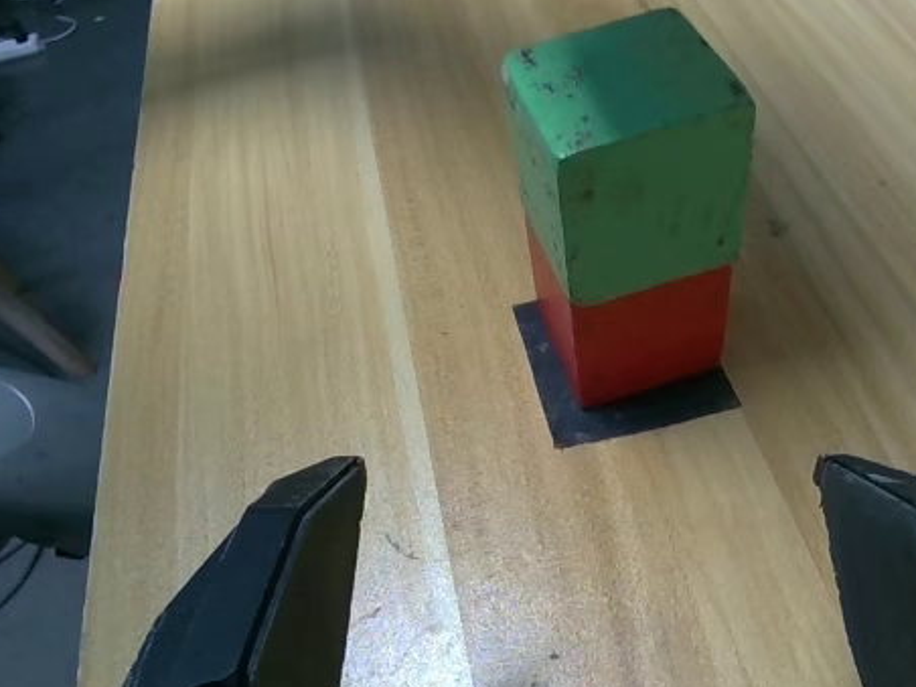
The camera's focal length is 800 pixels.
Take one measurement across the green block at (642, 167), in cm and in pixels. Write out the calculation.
True size ~ 5.6 cm
Edges: (604, 27), (673, 279)
Size in the image = sqrt((673 - 604)**2 + (279 - 27)**2) = 261 px
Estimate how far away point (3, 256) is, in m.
1.49
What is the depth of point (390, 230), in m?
0.27
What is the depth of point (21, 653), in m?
1.05
